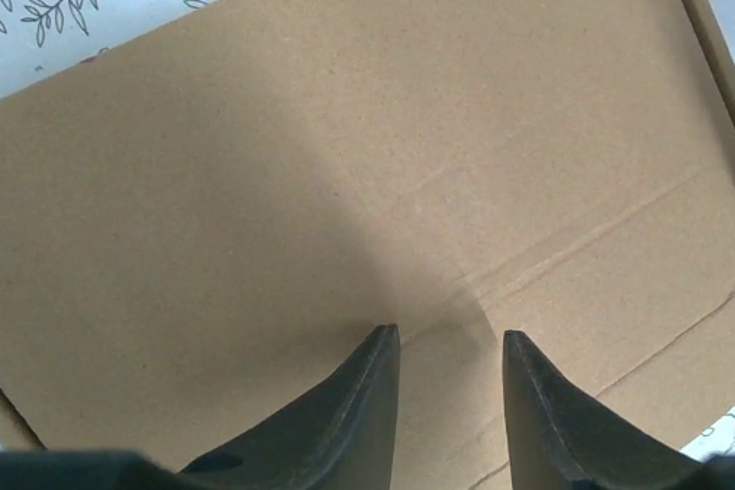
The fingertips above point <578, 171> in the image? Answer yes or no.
no
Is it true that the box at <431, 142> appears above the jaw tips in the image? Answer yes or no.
yes
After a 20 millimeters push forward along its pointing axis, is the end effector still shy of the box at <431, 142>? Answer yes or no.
yes
